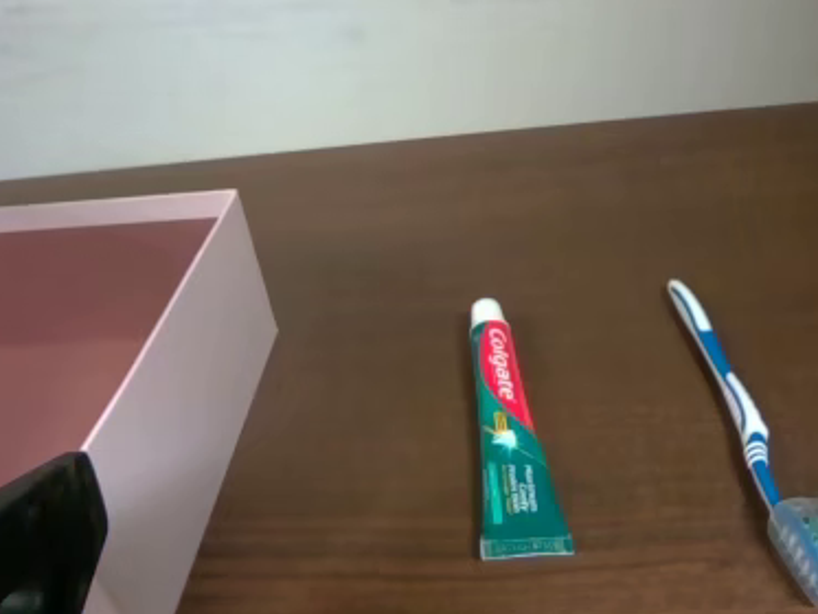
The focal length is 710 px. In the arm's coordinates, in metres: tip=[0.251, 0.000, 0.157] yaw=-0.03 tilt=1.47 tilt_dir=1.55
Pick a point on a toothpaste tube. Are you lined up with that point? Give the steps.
Toothpaste tube: at (525, 525)
Going straight down, the gripper lands: below the picture
Offset right in the picture ≈ 0.015 m
Offset up in the picture ≈ 0.112 m
Picture right, in the arm's axes = (cos(yaw), sin(yaw)) = (cos(-0.03), sin(-0.03)) = (1.000, -0.030)
Picture up, in the arm's axes = (-sin(yaw), cos(yaw)) = (0.030, 1.000)
Move = offset right × picture right + offset up × picture up = 0.015 × (1.000, -0.030) + 0.112 × (0.030, 1.000) = (0.018, 0.112) m
New position = tip + move = (0.251, 0.000) + (0.018, 0.112) = (0.269, 0.112) m
Length of the move = √(0.018² + 0.112²) = 0.113 m
Lined up (within 0.02 m)? 0.113 ≥ 0.02, so no
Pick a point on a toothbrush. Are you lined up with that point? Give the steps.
Toothbrush: at (808, 553)
Going straight down, the gripper lands: below the picture
Offset right in the picture ≈ 0.045 m
Offset up in the picture ≈ -0.009 m (measured parallel to the ground, though from here the point appears above the landing spot)
Picture right, in the arm's axes = (cos(yaw), sin(yaw)) = (cos(-0.03), sin(-0.03)) = (1.000, -0.030)
Picture up, in the arm's axes = (-sin(yaw), cos(yaw)) = (0.030, 1.000)
Move = offset right × picture right + offset up × picture up = 0.045 × (1.000, -0.030) + (-0.009) × (0.030, 1.000) = (0.045, -0.010) m
New position = tip + move = (0.251, 0.000) + (0.045, -0.010) = (0.296, -0.010) m
Length of the move = √(0.045² + (-0.010)²) = 0.046 m
Lined up (within 0.02 m)? 0.046 ≥ 0.02, so no
